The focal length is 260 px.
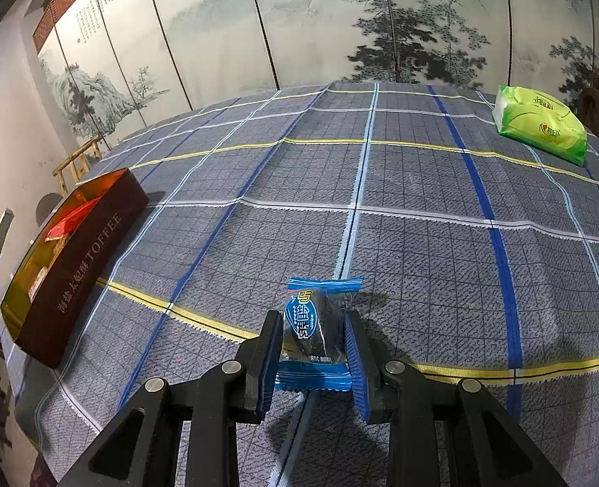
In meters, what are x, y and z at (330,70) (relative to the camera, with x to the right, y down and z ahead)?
(0.112, -0.676, 0.839)

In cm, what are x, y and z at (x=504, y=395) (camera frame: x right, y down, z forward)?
(9.8, 7.2, 7.8)

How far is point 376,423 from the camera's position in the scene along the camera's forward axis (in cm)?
5.9

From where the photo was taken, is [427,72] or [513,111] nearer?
[513,111]

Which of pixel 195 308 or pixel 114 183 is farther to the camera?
pixel 114 183

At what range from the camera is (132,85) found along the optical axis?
3.585ft

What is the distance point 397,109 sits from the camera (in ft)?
1.021

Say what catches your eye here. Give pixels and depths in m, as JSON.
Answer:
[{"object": "blue candy", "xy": [315, 332], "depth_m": 0.103}]

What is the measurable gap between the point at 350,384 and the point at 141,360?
0.437 feet

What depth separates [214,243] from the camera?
0.192 meters

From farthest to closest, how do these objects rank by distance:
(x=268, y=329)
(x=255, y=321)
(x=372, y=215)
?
(x=372, y=215) → (x=255, y=321) → (x=268, y=329)

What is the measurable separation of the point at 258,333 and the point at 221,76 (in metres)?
1.209

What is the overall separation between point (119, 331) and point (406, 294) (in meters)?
0.201

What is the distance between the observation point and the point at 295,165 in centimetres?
24.5

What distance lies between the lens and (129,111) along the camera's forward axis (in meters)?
1.246

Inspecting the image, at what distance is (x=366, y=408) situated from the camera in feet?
0.199

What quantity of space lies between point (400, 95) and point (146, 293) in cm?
44.3

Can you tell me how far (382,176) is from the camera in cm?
20.6
